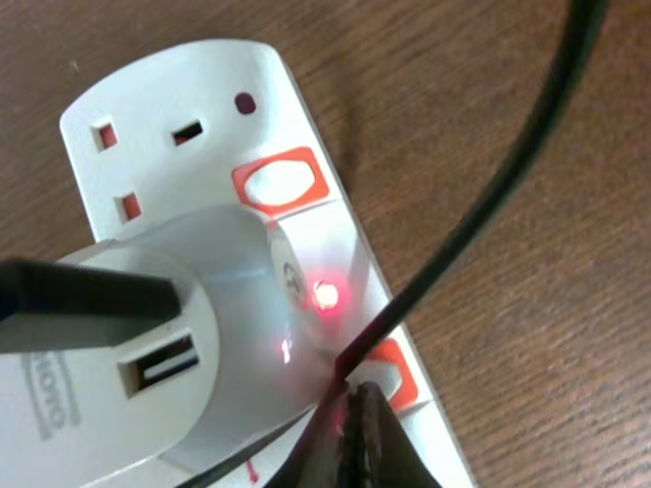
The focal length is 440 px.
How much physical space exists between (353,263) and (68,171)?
0.12 m

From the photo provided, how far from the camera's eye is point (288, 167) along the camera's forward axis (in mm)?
117

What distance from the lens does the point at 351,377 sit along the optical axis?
0.10 metres

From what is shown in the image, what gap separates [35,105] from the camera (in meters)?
0.17

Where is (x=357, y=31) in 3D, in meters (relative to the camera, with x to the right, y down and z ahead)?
(0.011, -0.070, 0.144)

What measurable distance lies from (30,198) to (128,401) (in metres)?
0.12

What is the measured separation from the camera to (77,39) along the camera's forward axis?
17.0 cm

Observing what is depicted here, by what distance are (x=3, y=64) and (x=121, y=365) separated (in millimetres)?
160

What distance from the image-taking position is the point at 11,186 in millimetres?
167

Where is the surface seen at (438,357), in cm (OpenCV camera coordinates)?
(3.2, 3.2, 12.2)

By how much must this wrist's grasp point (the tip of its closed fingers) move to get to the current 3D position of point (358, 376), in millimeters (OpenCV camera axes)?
(1, -4, 7)

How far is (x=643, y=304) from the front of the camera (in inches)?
4.43

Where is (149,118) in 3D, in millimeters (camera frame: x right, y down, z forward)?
(-48, -35, 125)

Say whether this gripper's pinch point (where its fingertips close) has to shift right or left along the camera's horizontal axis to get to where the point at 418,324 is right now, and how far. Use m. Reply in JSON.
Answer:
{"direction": "right", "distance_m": 0.020}

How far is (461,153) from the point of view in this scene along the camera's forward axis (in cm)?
13.0

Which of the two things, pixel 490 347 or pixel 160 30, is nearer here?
pixel 490 347

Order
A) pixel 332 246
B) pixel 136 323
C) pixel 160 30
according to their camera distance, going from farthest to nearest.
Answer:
pixel 160 30, pixel 332 246, pixel 136 323

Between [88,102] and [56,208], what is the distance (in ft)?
0.16

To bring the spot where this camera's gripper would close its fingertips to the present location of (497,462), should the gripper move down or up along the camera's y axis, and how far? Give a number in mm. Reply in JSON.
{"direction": "down", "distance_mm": 24}

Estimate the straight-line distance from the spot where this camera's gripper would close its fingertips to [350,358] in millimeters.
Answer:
10

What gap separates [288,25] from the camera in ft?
0.49

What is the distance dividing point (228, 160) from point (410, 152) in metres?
0.05

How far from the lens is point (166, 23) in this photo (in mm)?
162

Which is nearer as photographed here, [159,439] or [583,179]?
[159,439]

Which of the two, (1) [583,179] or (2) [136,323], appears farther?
(1) [583,179]

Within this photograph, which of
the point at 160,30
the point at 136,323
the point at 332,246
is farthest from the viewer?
the point at 160,30

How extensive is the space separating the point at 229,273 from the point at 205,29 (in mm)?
116
